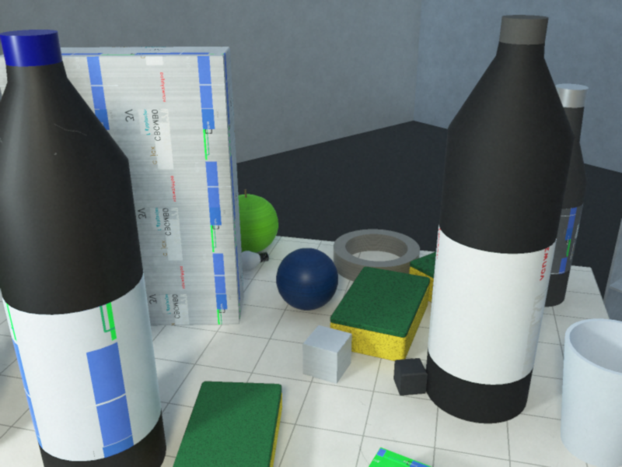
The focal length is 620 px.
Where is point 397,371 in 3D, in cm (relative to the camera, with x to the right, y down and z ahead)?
(7.6, 12.0, 53.7)

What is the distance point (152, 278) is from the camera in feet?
2.011

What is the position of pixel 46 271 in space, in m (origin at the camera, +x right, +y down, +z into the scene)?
(-0.153, 0.022, 0.355)

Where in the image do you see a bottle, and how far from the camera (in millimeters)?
[497, 230], 433 millimeters

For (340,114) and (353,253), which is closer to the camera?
(353,253)

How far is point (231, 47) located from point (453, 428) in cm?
313.9

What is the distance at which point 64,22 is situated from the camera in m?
2.769

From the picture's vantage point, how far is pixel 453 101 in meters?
4.208

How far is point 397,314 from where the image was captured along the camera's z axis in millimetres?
590

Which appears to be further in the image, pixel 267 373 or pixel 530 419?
pixel 267 373

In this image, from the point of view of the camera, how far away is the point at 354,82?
403.1 centimetres

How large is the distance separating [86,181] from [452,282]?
0.273 m

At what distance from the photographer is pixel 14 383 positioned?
1.813ft

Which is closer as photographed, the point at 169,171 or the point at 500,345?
the point at 500,345

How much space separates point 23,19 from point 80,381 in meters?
2.720

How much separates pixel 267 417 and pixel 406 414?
120 millimetres

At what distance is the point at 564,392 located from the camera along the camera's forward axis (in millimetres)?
467

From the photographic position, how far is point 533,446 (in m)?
0.480
